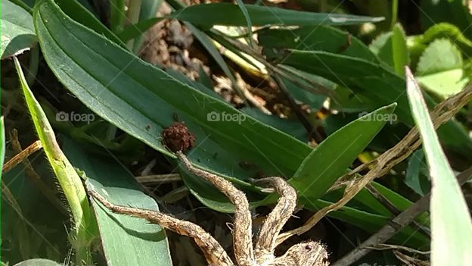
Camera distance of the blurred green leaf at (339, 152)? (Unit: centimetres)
15 cm

